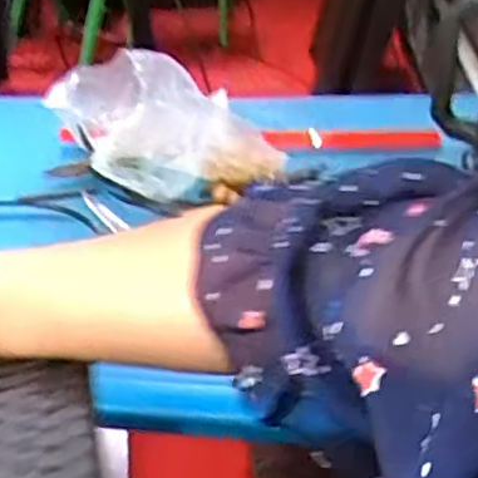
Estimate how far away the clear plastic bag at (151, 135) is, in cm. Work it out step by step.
Edges: (45, 96), (285, 163)
True size ≈ 29.1 cm
Size in pixels = √((285 - 45)² + (163 - 96)²) = 249 px
Focal length ≈ 760 px
Distance = focal length × true size / size in pixels = 760 × 29.1 / 249 = 88.8 cm
